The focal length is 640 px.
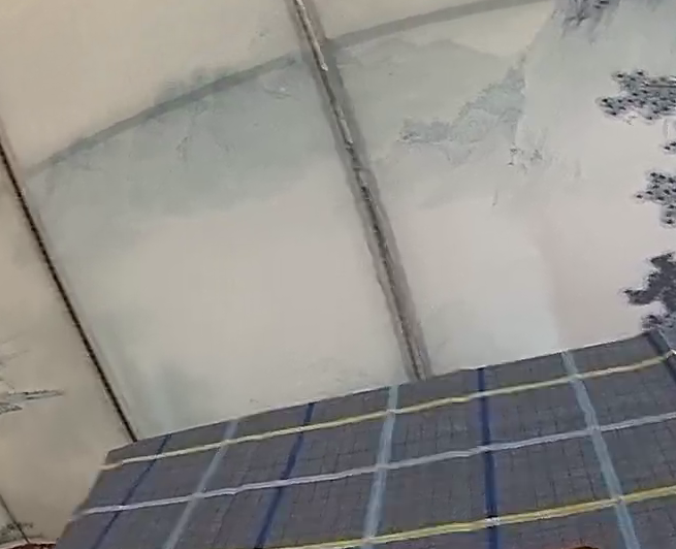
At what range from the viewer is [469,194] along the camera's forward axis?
80.0 centimetres

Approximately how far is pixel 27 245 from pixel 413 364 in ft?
2.011

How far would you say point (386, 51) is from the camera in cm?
76.2

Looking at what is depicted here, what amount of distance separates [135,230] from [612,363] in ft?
2.112

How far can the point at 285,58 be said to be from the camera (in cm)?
78.1

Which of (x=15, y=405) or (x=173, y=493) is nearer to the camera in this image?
(x=173, y=493)

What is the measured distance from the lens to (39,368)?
3.274ft

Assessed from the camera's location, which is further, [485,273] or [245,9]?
[485,273]

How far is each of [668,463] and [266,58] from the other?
0.643 metres

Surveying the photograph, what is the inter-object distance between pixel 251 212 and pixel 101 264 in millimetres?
245

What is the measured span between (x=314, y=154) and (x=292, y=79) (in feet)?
0.333

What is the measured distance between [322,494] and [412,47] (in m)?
0.536

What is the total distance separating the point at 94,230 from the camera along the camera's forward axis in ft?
2.905

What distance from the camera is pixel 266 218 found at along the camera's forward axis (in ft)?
2.781

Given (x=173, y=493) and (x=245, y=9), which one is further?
(x=245, y=9)

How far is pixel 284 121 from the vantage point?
0.807 meters

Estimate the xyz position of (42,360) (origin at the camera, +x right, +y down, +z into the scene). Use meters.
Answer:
(-0.497, 0.126, 0.990)

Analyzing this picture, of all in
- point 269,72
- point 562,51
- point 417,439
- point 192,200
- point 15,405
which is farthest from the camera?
point 15,405

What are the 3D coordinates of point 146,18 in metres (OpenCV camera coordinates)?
(-0.243, -0.358, 0.782)

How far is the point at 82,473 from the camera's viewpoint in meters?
1.062

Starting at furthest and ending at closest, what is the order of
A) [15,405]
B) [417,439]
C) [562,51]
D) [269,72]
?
1. [15,405]
2. [269,72]
3. [562,51]
4. [417,439]

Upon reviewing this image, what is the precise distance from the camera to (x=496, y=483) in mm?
496

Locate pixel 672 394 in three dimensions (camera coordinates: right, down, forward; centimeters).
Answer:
(32.0, 9.6, 54.1)
